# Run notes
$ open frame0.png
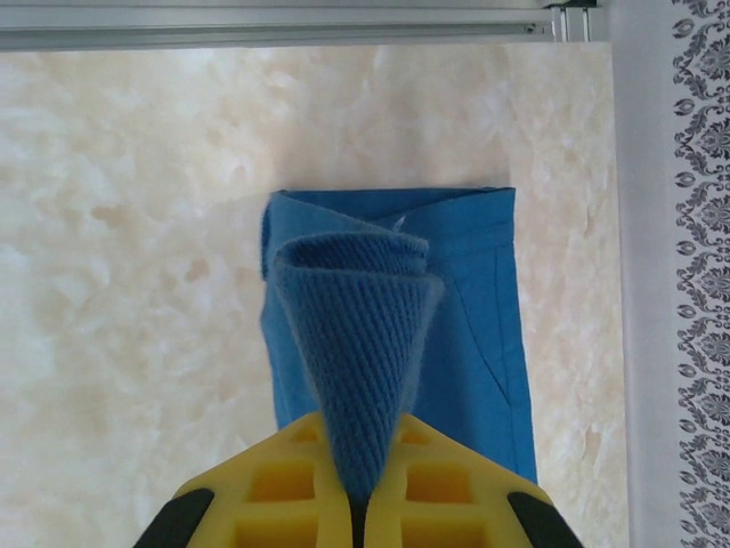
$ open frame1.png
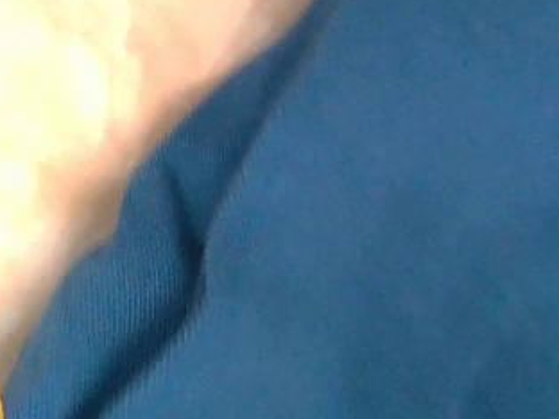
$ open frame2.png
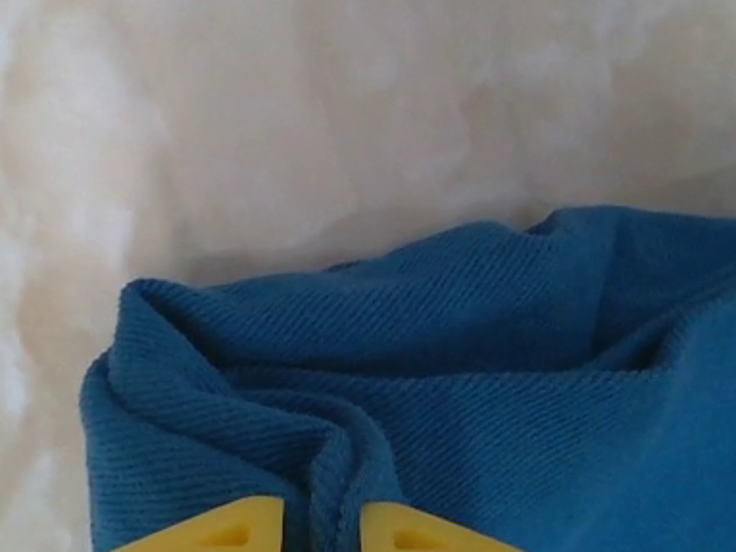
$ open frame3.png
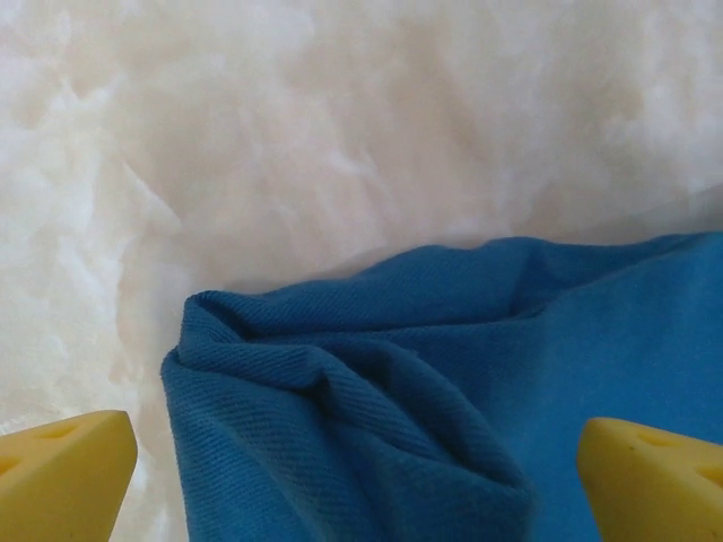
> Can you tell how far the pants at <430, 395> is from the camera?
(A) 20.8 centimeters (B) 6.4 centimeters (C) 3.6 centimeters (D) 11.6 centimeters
D
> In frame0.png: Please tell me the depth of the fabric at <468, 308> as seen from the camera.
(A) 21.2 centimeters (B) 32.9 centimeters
B
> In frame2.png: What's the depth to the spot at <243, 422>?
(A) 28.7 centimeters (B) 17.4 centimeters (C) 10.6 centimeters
C
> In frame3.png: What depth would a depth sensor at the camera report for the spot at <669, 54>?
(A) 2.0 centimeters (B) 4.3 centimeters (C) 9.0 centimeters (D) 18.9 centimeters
D
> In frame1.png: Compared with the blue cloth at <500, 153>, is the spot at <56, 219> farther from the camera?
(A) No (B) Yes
A
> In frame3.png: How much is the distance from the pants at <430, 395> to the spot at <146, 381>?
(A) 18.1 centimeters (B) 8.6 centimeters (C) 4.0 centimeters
B
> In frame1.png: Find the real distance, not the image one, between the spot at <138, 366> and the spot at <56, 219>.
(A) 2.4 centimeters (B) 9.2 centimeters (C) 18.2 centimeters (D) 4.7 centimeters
D
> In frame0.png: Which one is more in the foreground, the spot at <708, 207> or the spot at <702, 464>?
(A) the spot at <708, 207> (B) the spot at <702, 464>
A
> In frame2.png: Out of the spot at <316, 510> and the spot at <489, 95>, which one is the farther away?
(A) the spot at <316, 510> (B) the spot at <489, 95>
B
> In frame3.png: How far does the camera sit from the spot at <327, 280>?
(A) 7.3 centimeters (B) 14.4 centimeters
B
